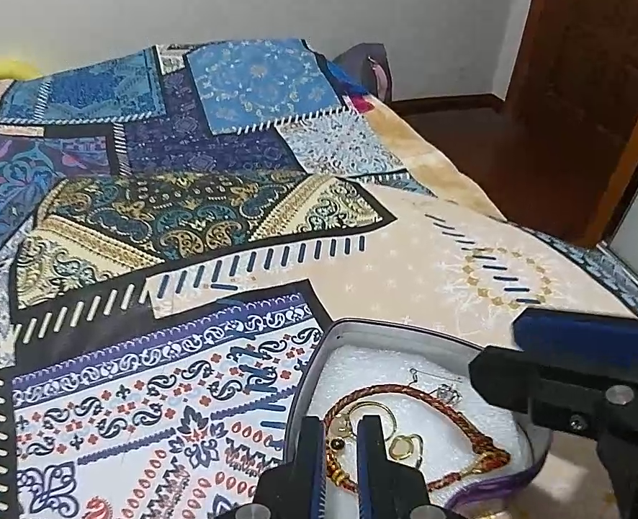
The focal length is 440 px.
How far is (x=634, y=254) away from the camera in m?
1.008

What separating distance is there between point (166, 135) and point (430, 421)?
1.652 feet

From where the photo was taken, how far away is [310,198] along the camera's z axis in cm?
29.3

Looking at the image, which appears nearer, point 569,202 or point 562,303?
point 562,303

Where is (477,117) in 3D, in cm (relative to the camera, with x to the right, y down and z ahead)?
(72.7, -68.9, 192.6)

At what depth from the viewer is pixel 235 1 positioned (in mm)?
1189

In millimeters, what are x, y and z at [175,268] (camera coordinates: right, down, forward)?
(-78, 3, 231)

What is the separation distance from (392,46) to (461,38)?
366mm

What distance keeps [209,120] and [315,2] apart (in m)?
1.015

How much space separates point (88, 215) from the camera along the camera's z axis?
25.0 centimetres

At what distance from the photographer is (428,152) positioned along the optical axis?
568 millimetres

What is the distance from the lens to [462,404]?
0.159 meters

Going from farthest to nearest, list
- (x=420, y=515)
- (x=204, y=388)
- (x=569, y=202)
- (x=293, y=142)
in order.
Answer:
(x=569, y=202) > (x=293, y=142) > (x=204, y=388) > (x=420, y=515)

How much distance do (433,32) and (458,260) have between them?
5.565 ft

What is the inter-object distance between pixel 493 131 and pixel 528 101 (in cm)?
24.0

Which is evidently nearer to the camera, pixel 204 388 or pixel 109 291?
pixel 204 388

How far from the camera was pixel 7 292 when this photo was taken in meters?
0.207

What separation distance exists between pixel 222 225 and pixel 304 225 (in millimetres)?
49

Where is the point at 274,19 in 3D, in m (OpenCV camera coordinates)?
(-0.151, -0.787, 1.289)

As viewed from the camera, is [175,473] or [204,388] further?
[204,388]

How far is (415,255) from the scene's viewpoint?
0.834 feet

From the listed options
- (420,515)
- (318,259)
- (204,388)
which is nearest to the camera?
(420,515)

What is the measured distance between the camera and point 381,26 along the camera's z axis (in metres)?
1.486
